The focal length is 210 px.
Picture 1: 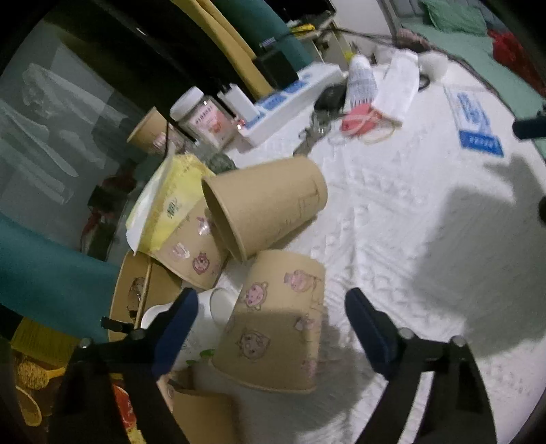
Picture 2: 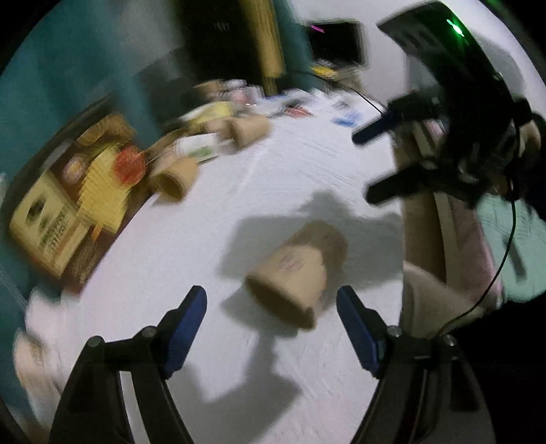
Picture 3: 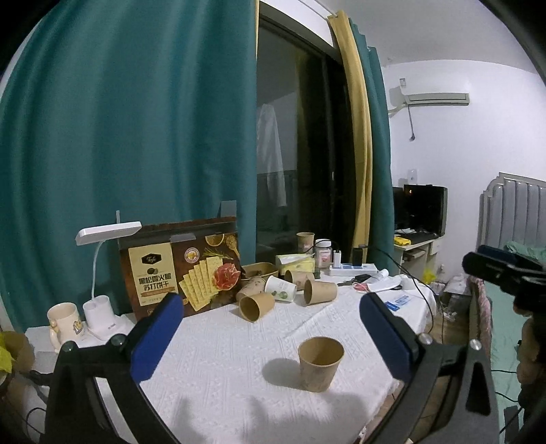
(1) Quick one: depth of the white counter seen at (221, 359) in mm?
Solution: 365
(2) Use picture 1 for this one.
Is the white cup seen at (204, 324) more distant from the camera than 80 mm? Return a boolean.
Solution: True
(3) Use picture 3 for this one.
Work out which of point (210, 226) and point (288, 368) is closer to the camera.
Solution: point (288, 368)
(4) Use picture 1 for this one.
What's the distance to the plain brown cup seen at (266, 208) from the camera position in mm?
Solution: 135
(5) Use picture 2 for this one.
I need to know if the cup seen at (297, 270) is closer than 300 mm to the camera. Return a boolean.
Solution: True
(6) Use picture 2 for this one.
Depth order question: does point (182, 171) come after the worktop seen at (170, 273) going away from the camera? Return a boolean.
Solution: True
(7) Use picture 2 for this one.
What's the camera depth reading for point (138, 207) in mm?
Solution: 394
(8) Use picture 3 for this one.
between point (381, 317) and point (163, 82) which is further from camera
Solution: point (163, 82)
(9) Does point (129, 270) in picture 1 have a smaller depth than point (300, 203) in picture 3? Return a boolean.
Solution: True
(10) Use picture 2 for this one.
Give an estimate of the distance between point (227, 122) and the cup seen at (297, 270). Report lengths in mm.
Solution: 375
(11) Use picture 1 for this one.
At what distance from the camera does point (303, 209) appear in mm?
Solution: 150
